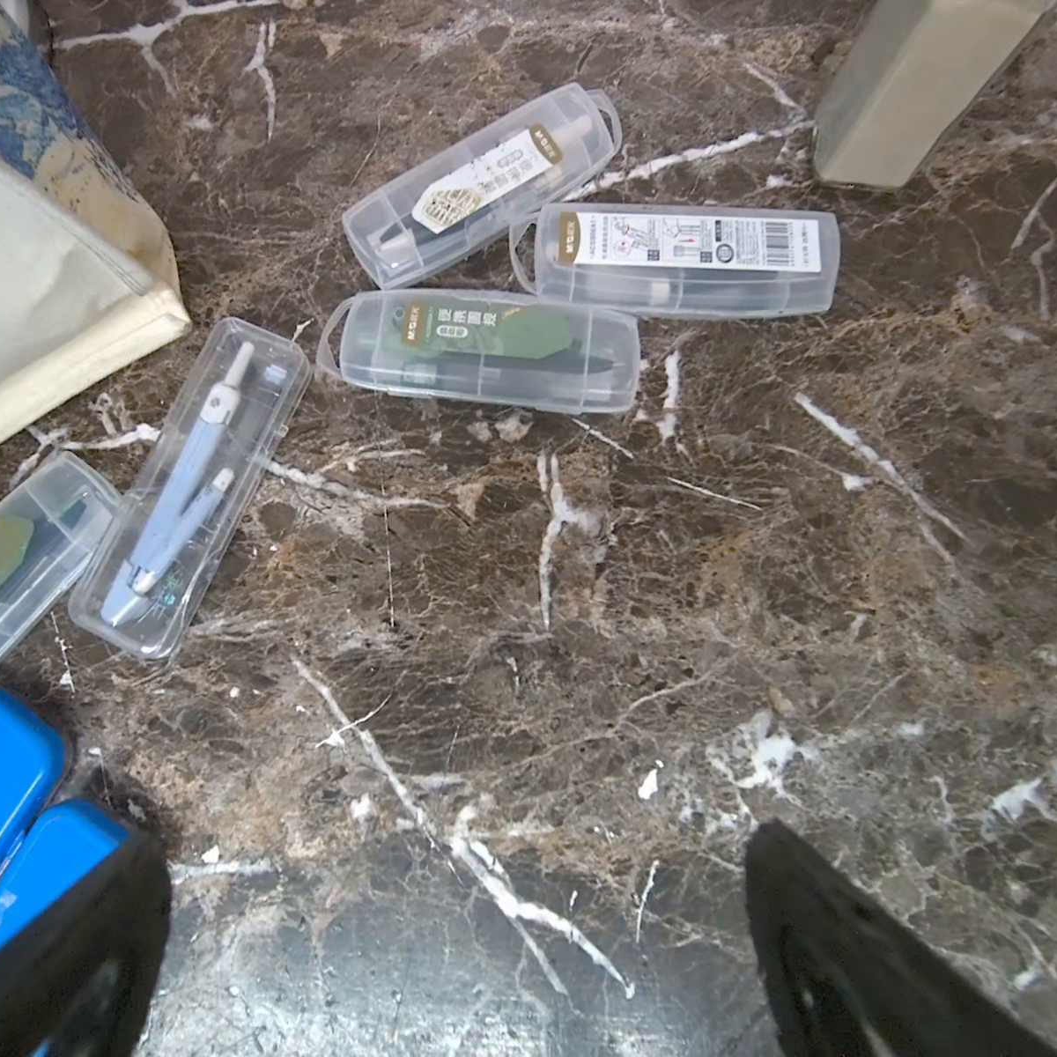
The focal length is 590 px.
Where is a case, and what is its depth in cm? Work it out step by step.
Pixel: (483, 185)
Edge pixels: (461, 140), (510, 224)
Size in the image = sqrt((510 - 461)^2 + (224 - 140)^2) = 97 px
Real size ≈ 4.5 cm
Depth = focal length * real size / size in the image = 590 * 4.5 / 97 = 27.4 cm
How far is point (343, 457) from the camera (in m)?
0.263
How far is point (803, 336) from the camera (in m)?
0.263
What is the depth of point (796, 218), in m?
0.254
